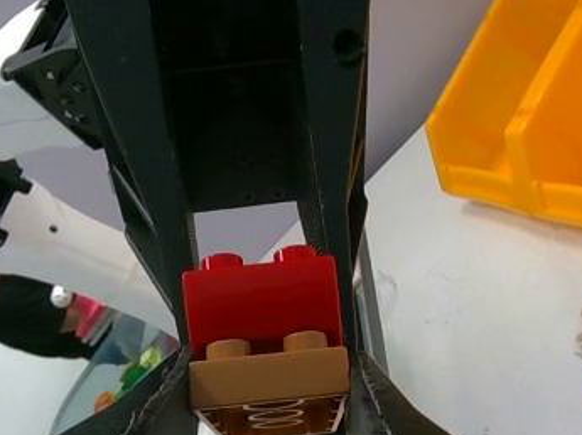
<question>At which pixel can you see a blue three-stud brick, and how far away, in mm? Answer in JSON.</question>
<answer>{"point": null, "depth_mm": null}</answer>
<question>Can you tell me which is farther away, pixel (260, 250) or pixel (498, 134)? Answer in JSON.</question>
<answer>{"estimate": "pixel (260, 250)"}</answer>
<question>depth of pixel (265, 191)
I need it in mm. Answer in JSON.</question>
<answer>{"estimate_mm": 219}</answer>
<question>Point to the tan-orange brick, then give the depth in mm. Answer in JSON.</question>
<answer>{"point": [269, 385], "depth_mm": 124}</answer>
